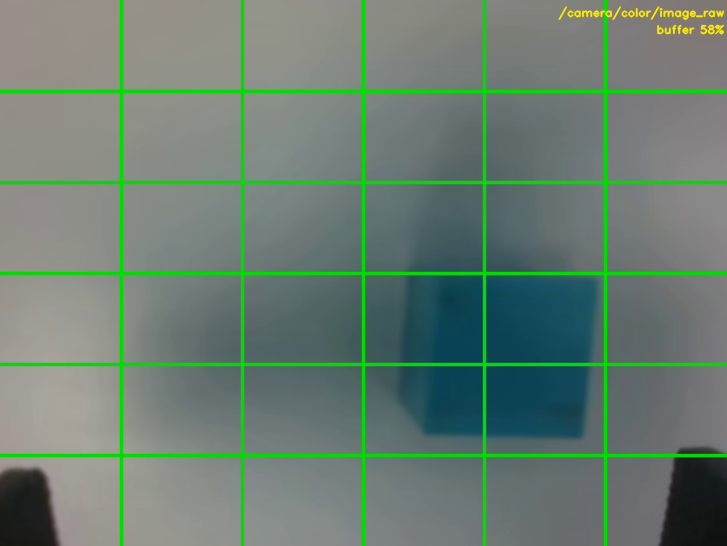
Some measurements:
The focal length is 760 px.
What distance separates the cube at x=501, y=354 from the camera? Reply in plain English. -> Roughly 184 mm.
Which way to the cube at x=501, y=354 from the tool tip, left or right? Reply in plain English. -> Pretty sure it's right.
